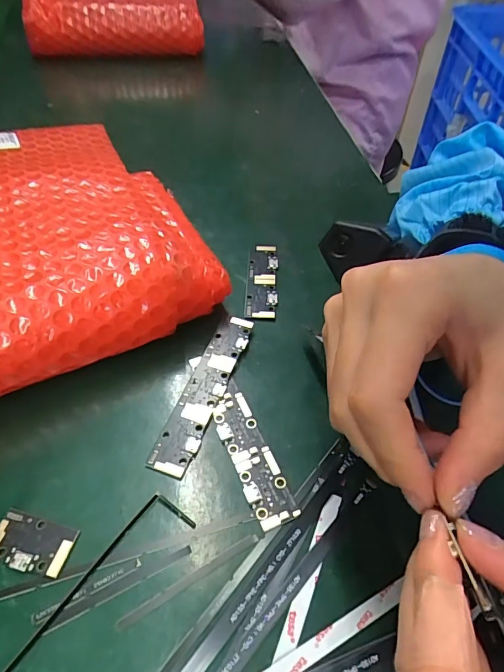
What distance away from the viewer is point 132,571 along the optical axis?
0.635ft

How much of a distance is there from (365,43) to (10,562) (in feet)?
2.282

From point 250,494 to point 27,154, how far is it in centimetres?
28.6

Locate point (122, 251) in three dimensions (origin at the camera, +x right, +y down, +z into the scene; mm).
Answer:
(-75, -49, 252)

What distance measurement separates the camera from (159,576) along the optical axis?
0.633 feet

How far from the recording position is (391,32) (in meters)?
0.602

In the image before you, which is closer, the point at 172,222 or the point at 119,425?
the point at 119,425

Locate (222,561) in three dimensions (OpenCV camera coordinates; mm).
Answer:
(-13, 103, 198)

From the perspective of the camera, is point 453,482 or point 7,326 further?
point 7,326

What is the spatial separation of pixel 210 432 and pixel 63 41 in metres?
0.510

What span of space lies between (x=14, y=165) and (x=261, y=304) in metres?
0.197

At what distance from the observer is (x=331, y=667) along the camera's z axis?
174mm

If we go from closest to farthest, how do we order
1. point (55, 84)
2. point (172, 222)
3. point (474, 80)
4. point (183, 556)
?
point (183, 556) → point (172, 222) → point (55, 84) → point (474, 80)

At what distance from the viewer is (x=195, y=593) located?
19.0cm

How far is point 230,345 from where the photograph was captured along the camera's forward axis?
275 millimetres

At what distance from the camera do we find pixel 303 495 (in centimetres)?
21.9

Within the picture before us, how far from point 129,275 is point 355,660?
0.692 ft

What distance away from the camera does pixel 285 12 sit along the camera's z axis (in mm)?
520

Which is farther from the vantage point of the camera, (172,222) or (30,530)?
(172,222)

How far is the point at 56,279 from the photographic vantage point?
233mm

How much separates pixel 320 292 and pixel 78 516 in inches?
8.11

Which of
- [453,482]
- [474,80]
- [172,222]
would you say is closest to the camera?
[453,482]

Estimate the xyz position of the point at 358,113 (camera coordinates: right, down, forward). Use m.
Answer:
(0.171, -0.358, 0.698)
